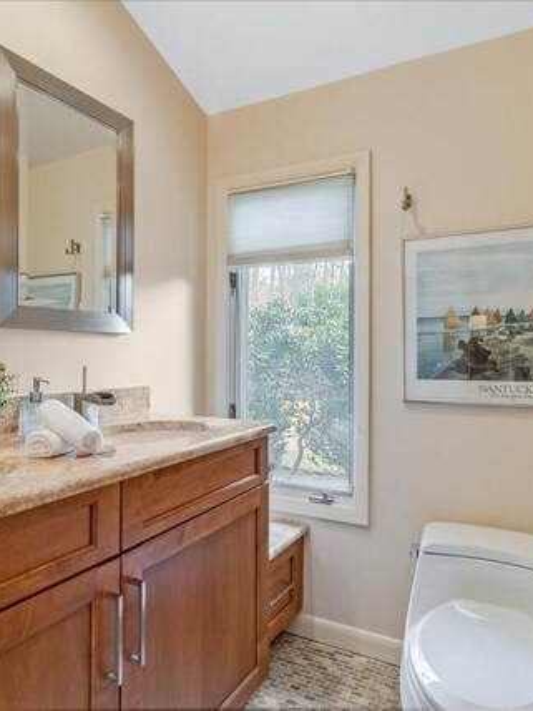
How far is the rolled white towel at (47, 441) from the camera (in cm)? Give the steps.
Endpoints: (25, 452), (70, 448)
True span ≈ 10.3 cm
Span in pixels = √((70 − 25)² + (452 − 448)²) = 45 px
Focal length ≈ 480 px
Distance from the camera = focal length × true span / span in pixels = 480 × 10.3 / 45 = 109.9 cm
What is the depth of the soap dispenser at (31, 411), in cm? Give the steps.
Endpoints: (37, 376), (22, 439)
True span ≈ 18.1 cm
Span in pixels = √((37 − 22)² + (439 − 376)²) = 65 px
Distance from the camera = focal length × true span / span in pixels = 480 × 18.1 / 65 = 133.7 cm
